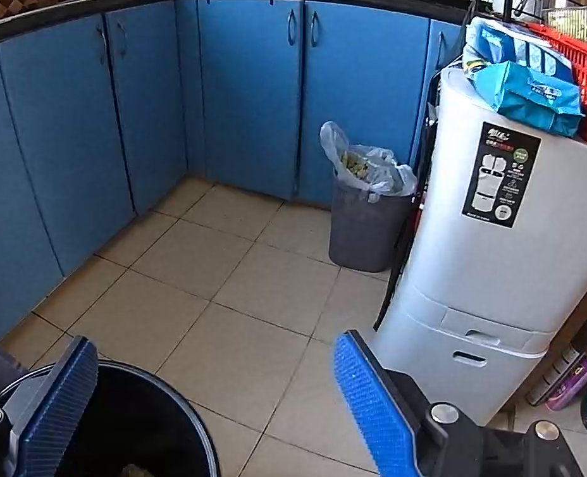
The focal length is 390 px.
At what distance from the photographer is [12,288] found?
2.652ft

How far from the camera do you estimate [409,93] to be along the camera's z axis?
1087 millimetres

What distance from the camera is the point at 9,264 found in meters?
0.783

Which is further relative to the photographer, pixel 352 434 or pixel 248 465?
pixel 352 434

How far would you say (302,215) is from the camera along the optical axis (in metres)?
1.430

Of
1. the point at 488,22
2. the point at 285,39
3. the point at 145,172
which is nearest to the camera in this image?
the point at 488,22

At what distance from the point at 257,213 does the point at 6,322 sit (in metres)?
0.927

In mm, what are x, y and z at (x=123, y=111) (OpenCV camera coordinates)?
(-502, -392, 1051)

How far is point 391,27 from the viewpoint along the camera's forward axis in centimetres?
98.6

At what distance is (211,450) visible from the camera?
0.242m

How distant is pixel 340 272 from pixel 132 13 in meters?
1.017

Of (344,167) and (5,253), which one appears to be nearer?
(5,253)

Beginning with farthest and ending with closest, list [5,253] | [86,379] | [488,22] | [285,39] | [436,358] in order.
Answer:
[285,39] > [5,253] > [436,358] > [488,22] > [86,379]

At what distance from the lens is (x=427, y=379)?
0.712 metres

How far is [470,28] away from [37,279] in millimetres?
1146

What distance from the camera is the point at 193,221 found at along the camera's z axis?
4.403ft

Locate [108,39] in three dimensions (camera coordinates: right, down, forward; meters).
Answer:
(-0.488, -0.560, 0.886)

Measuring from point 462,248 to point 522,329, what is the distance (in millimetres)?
208

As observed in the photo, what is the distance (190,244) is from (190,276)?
0.150 metres

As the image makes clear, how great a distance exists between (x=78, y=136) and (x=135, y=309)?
51.2cm

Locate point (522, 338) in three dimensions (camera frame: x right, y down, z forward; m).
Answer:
(0.411, 0.170, 0.582)

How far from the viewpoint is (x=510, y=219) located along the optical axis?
47.6cm

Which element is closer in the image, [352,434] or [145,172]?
[352,434]
